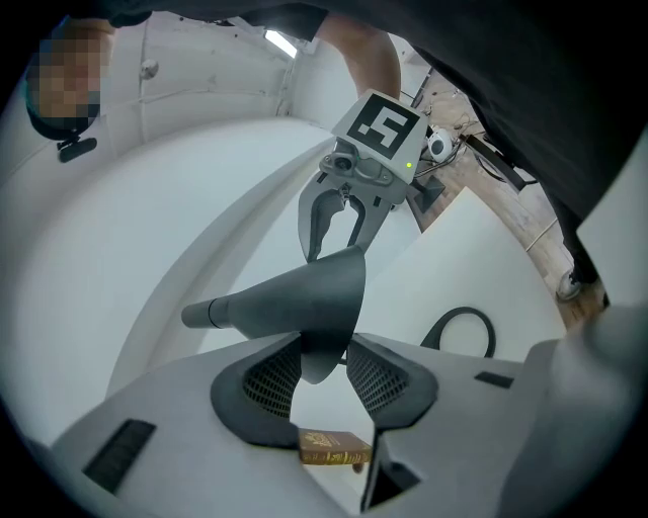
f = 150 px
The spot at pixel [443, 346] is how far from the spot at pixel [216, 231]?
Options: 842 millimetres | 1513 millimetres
842 millimetres
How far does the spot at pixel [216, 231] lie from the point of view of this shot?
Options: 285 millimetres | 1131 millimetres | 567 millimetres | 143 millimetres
567 millimetres
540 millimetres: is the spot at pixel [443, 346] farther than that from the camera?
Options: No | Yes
No
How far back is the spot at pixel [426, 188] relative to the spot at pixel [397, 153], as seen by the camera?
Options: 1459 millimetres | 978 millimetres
1459 millimetres
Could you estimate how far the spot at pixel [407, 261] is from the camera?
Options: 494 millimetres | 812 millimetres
494 millimetres
